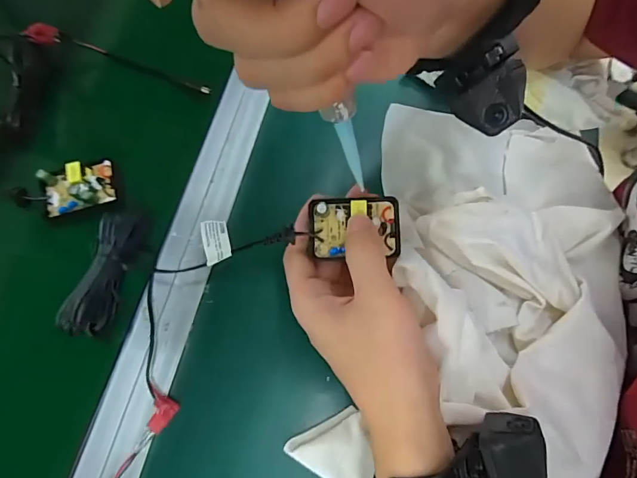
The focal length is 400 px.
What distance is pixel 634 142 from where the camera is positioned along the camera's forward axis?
0.702m

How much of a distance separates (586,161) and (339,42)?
29.7 cm

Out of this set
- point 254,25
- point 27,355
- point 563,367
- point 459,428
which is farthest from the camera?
point 27,355

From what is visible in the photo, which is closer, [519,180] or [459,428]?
[459,428]

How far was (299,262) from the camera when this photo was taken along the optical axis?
0.846 feet

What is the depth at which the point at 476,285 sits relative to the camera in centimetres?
28.8

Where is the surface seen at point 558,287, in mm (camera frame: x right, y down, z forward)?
(173, 35, 287)

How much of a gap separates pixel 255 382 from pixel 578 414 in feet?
1.881

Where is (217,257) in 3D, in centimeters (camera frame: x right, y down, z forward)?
(-6.9, 1.2, 26.8)

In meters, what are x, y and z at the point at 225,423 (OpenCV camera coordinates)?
(-0.160, 0.317, 0.685)

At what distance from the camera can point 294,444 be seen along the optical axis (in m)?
0.264

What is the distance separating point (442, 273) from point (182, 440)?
551 millimetres

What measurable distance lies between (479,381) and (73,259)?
0.576 meters

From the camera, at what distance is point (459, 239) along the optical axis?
279 millimetres

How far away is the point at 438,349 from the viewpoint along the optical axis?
0.806ft

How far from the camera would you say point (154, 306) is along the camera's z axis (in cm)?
29.5

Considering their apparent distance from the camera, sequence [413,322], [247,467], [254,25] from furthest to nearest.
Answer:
[247,467]
[413,322]
[254,25]

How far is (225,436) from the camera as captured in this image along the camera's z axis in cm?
67.1

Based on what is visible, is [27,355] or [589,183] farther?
[27,355]

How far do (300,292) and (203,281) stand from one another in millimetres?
97

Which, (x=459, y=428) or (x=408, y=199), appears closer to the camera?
(x=459, y=428)

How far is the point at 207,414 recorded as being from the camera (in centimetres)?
68.0

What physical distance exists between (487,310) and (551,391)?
2.54 inches
